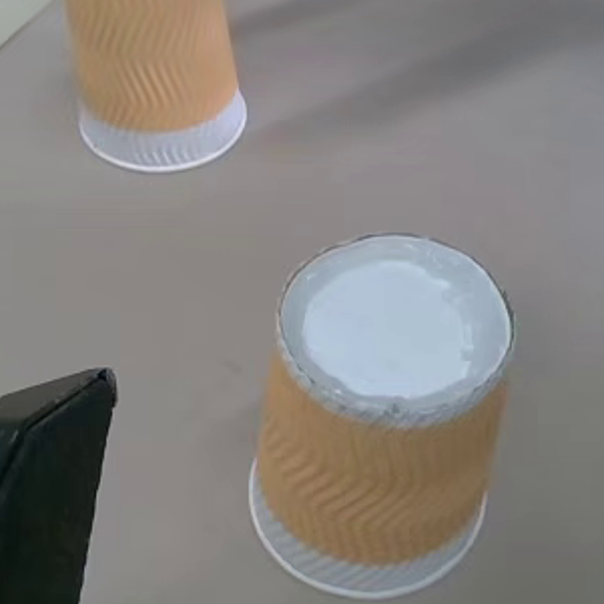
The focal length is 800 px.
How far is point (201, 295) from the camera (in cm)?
28.4
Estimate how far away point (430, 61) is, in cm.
36.5
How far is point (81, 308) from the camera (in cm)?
28.1
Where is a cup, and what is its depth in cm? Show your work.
Position in the image: (163, 109)
Edges: (71, 40), (226, 20)
Size in the image = sqrt((226 - 71)^2 + (40 - 20)^2) = 156 px
Real size: about 5.8 cm
Depth = focal length * real size / size in the image = 800 * 5.8 / 156 = 29.7 cm
